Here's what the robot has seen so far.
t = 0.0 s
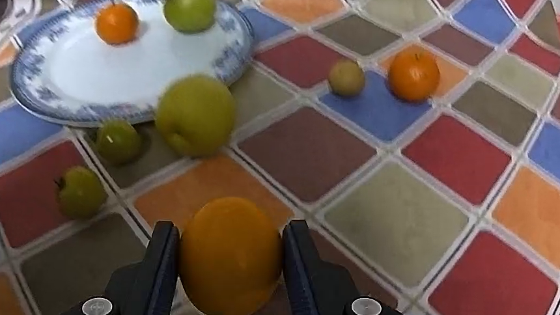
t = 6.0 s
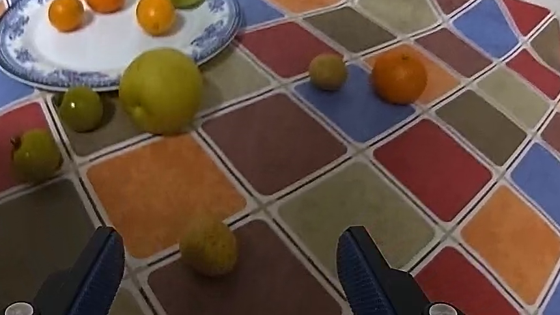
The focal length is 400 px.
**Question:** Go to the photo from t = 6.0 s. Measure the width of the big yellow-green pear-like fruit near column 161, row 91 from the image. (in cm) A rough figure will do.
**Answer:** about 5 cm

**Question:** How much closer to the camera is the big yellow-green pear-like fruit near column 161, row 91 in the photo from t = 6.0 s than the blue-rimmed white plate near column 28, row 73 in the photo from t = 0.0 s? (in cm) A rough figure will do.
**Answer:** 10 cm

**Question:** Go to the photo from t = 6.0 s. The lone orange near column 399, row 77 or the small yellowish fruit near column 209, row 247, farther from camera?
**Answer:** the lone orange

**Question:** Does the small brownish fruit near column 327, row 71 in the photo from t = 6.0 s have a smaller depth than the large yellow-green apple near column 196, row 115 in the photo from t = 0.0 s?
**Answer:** no

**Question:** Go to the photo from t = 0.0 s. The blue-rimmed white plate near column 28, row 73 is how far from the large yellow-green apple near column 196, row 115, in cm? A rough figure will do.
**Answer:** about 18 cm

